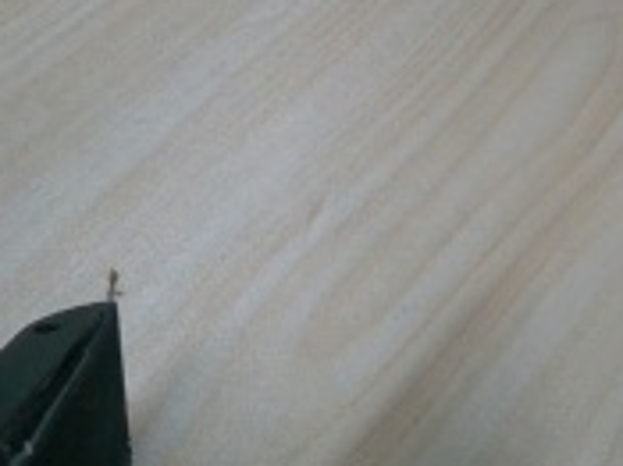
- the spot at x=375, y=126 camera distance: 14.9 cm
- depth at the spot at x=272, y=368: 12.3 cm
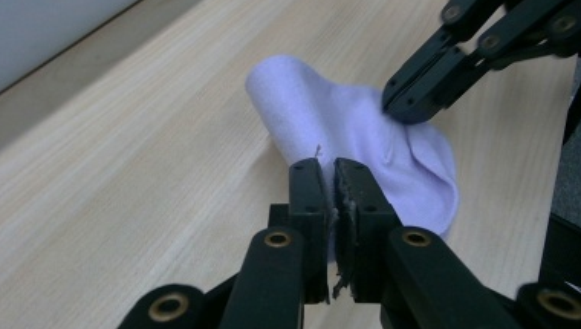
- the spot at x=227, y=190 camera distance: 15.8 cm
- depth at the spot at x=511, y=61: 12.7 cm
